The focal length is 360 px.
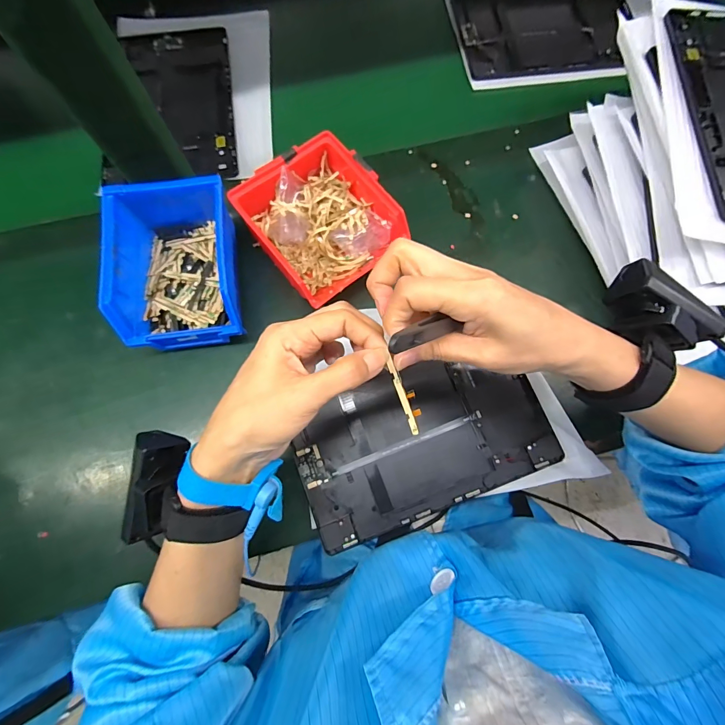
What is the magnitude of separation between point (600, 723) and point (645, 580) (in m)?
0.078

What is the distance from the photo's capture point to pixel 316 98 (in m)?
0.462

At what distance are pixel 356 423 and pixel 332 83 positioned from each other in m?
0.445

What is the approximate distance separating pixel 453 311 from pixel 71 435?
14.66 inches

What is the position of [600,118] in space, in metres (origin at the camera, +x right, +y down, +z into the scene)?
(0.242, -0.248, 0.366)

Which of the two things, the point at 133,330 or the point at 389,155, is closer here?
the point at 133,330

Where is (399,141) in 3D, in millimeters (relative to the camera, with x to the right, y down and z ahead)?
(47, -278, 451)

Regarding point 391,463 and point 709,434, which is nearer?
point 709,434

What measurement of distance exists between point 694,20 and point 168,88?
1.910 ft

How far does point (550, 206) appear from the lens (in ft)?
1.356

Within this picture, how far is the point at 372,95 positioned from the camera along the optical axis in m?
0.469

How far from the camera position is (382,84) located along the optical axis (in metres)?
0.473

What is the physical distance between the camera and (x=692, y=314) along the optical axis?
0.761ft

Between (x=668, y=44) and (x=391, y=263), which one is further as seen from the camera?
(x=668, y=44)

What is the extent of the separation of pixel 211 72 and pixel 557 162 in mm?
440

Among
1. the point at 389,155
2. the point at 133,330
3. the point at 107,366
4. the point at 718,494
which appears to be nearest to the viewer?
the point at 718,494

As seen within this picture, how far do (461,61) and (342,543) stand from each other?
0.593 metres

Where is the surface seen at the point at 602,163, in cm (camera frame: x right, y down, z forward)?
(24.3, -20.1, 36.5)

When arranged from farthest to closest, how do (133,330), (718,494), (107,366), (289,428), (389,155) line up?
(389,155), (107,366), (133,330), (718,494), (289,428)

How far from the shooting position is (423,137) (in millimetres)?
449

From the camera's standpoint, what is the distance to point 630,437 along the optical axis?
11.67 inches

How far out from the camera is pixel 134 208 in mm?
349

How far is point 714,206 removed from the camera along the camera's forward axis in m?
0.310
